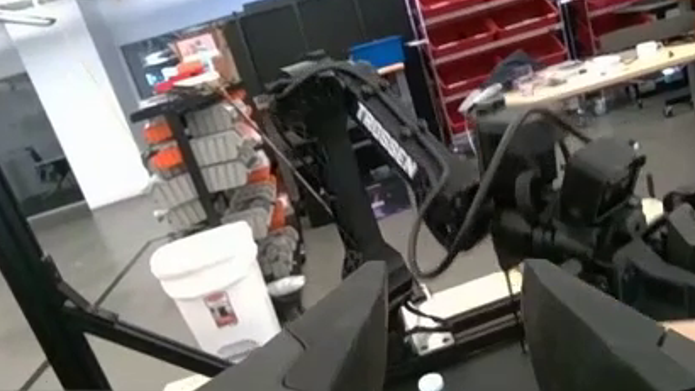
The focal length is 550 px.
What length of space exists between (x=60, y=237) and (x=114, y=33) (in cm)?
203.6

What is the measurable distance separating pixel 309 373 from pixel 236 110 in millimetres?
2973

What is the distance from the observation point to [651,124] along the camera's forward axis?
393.5 cm

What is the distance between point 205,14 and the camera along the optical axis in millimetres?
5263

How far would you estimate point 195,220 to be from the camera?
8.903 ft

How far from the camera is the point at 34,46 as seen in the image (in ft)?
17.25

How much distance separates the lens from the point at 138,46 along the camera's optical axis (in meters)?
5.30

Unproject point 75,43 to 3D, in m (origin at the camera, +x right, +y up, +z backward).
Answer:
(-2.494, 1.413, -5.274)

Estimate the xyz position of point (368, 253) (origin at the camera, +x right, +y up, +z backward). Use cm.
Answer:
(2.8, -7.1, -68.1)

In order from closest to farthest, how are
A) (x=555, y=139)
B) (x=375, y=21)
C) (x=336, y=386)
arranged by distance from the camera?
1. (x=336, y=386)
2. (x=555, y=139)
3. (x=375, y=21)

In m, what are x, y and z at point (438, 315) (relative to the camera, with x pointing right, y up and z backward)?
(0.134, -0.176, -0.796)

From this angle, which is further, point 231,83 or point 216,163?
point 231,83

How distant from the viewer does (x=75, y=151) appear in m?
5.41

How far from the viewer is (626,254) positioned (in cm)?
33.8

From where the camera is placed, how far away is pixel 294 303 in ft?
9.72

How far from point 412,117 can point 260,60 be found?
4055mm

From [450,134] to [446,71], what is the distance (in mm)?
506

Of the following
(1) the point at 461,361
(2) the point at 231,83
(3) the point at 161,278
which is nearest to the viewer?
(1) the point at 461,361

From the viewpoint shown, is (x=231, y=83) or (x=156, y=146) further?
(x=231, y=83)

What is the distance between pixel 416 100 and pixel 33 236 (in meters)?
4.03

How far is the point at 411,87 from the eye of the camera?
4457 mm

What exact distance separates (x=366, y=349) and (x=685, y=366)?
0.132 ft

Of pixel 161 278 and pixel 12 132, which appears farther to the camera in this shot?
pixel 12 132
